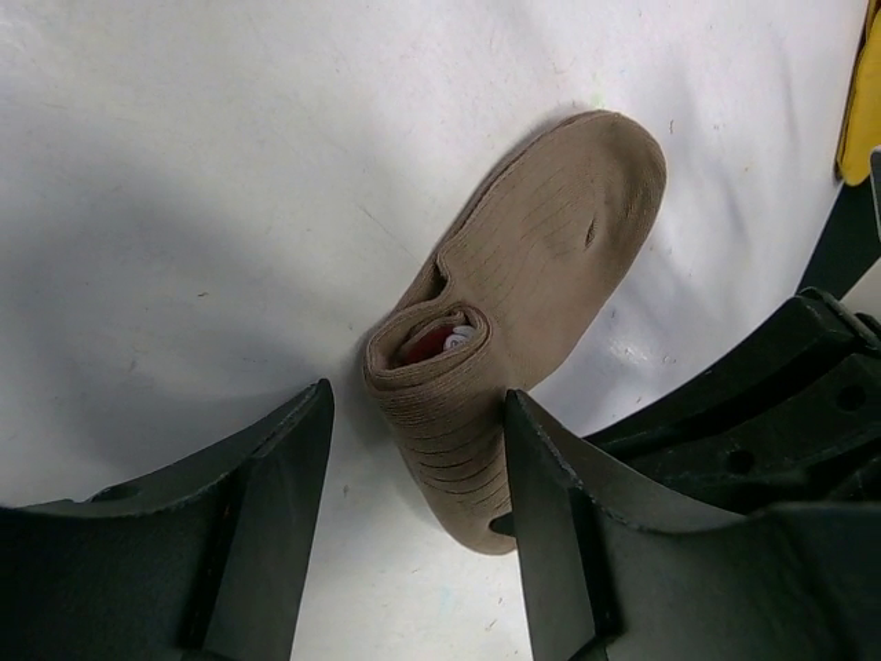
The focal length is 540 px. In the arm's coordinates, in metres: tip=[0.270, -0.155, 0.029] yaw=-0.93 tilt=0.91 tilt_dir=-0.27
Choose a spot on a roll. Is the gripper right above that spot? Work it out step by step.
Roll: at (441, 342)
Where the gripper would land: (417, 398)
Error right in the picture ≈ 0.017 m
Error up in the picture ≈ 0.010 m
Picture right, in the arm's axes = (cos(yaw), sin(yaw)) = (cos(-0.93), sin(-0.93)) = (0.598, -0.802)
Picture up, in the arm's axes = (-sin(yaw), cos(yaw)) = (0.802, 0.598)
Move = error right × picture right + error up × picture up = 0.017 × (0.598, -0.802) + 0.010 × (0.802, 0.598) = (0.018, -0.008) m
New position = tip + move = (0.270, -0.155) + (0.018, -0.008) = (0.288, -0.163) m
Length of the move = √(0.018² + (-0.008)²) = 0.01970 m
Lined up (within 0.02 m)? 0.01970 < 0.02, so yes
